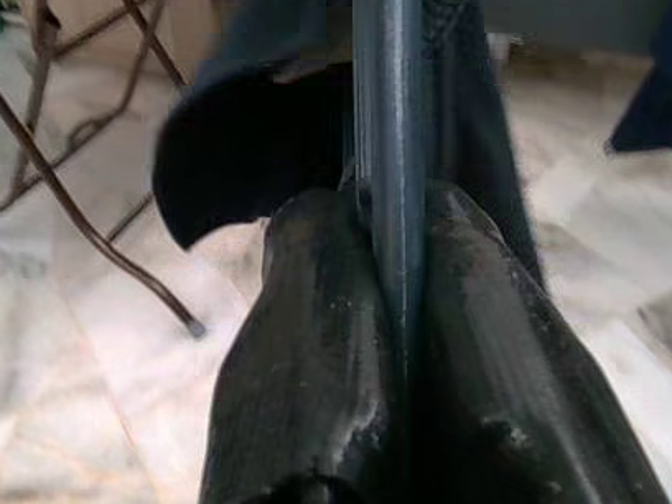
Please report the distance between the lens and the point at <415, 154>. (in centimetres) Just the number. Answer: 7.5
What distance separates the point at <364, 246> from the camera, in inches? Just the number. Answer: 3.0
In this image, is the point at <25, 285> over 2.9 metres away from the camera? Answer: No.
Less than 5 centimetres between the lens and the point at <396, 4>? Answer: No.
